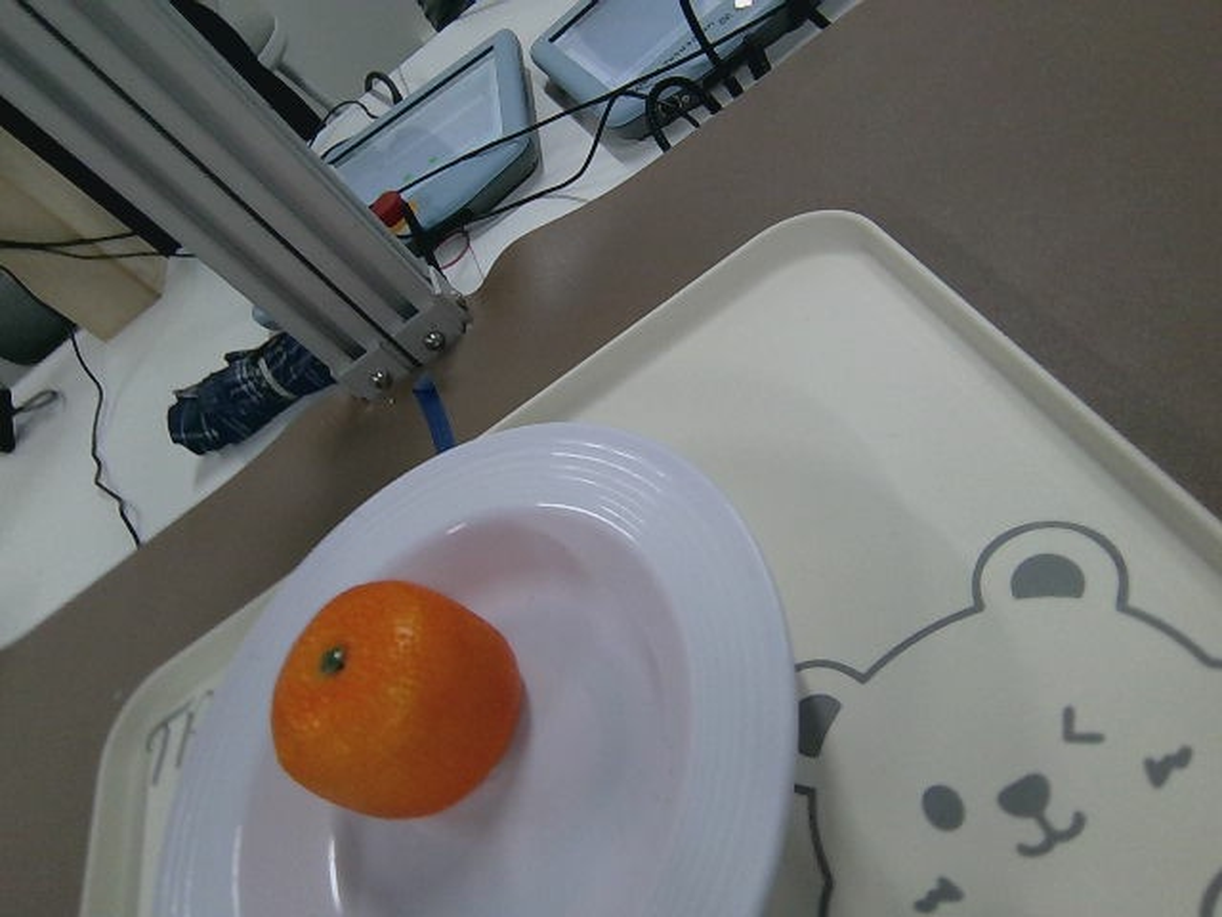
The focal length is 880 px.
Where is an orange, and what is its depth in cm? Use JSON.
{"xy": [396, 698], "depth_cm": 24.8}
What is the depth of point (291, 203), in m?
0.368
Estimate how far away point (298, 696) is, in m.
0.255
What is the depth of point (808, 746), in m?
0.234
